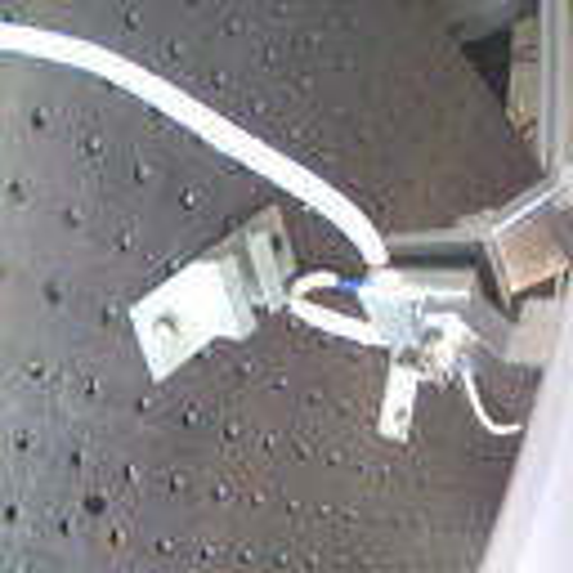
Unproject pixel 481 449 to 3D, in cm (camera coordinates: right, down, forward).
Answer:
(17.6, 10.9, 38.2)

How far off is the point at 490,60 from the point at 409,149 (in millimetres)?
1200

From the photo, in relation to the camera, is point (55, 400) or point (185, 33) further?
point (185, 33)

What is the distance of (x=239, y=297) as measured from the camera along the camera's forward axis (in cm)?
20.2

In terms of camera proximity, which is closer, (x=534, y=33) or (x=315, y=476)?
(x=315, y=476)

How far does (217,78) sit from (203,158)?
0.111ft

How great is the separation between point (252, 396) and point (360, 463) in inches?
3.71

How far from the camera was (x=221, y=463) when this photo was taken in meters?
0.229

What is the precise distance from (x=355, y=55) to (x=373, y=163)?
5.3cm

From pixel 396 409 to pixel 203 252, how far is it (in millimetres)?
157

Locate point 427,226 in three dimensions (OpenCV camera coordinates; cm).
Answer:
(10.4, -3.2, 32.6)

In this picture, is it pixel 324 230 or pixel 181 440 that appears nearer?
pixel 181 440

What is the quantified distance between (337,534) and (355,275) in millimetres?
122

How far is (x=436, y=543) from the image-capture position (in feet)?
1.131

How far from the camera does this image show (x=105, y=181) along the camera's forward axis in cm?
19.2

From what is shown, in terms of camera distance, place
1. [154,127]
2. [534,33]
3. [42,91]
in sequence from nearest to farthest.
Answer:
[42,91] → [154,127] → [534,33]

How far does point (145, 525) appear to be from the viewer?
20.4 cm

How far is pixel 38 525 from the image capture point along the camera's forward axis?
6.86 inches

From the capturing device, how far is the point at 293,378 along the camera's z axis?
25.5 cm

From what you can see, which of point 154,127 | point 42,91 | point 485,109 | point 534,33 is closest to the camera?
point 42,91

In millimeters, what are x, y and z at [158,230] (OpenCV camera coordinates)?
(-56, -19, 208)

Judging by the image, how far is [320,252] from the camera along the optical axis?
26.5 cm

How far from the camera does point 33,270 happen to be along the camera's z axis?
175 millimetres
